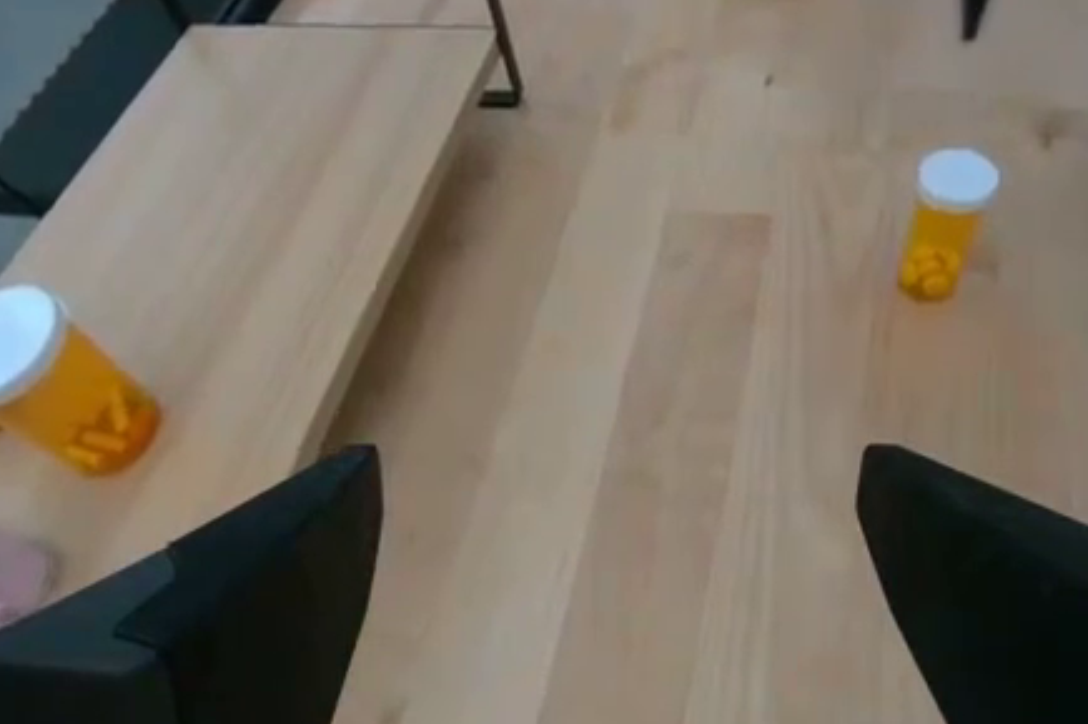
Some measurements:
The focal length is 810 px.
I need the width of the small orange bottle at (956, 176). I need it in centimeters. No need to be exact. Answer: 2cm
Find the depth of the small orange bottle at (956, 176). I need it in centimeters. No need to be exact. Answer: 29cm
